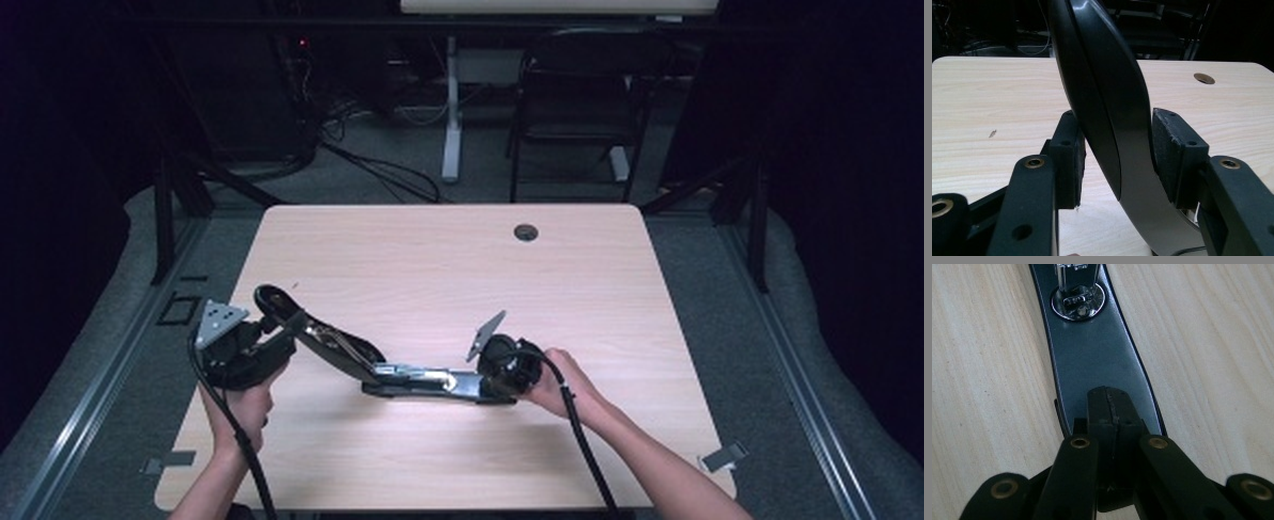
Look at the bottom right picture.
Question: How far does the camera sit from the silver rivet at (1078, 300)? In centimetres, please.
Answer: 11.3 cm.

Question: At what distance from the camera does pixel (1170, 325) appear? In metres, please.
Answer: 0.139 m.

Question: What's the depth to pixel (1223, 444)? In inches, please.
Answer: 5.3 in.

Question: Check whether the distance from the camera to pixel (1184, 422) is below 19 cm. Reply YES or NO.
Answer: YES.

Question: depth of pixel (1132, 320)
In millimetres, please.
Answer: 137 mm.

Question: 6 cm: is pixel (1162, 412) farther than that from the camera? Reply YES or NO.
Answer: YES.

